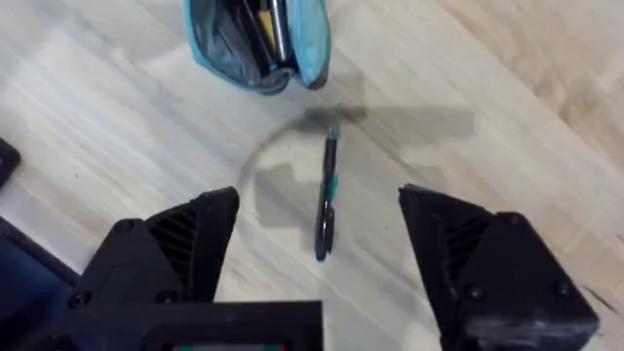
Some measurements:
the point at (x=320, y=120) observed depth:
34.9 cm.
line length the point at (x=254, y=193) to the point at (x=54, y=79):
22.5 cm.
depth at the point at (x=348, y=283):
37.8 cm.
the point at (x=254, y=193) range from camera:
36.3 cm.
